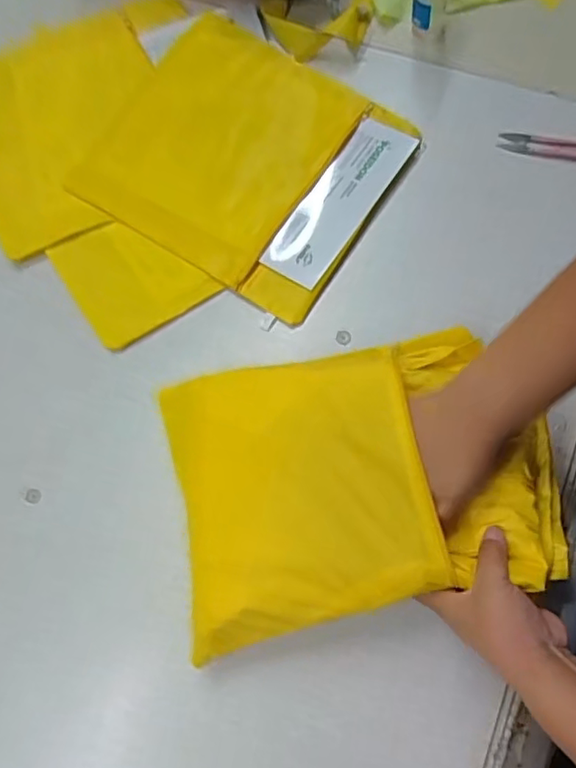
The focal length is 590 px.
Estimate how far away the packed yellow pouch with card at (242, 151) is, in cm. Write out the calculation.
Endpoints: (90, 149), (321, 289)
Real span ≈ 28.0 cm
Span in pixels = √((321 - 90)² + (289 - 149)²) = 270 px
Distance = focal length · real span / span in pixels = 590 · 28.0 / 270 = 61.2 cm
